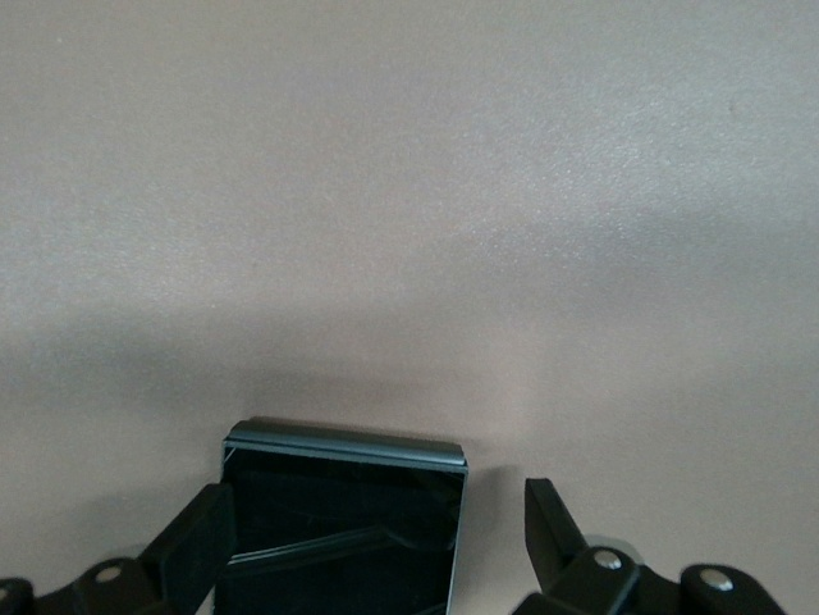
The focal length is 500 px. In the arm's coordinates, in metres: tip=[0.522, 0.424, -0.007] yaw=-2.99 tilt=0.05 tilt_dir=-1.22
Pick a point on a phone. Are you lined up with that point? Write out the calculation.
Phone: at (343, 519)
Where the gripper would land: (379, 490)
Error right in the image ≈ -0.009 m
Error up in the image ≈ -0.001 m
Image right, in the arm's axes = (cos(yaw), sin(yaw)) = (cos(-2.99), sin(-2.99)) = (-0.989, -0.151)
Image up, in the arm's axes = (-sin(yaw), cos(yaw)) = (0.151, -0.989)
Move = error right · image right + error up · image up = -0.009 · (-0.989, -0.151) + (-0.001) · (0.151, -0.989) = (0.009, 0.002) m
Target = tip + move = (0.522, 0.424) + (0.009, 0.002) = (0.531, 0.426) m
Length of the move = √(0.009² + 0.002²) = 0.009 m
Lined up (within 0.02 m)? 0.009 < 0.02, so yes
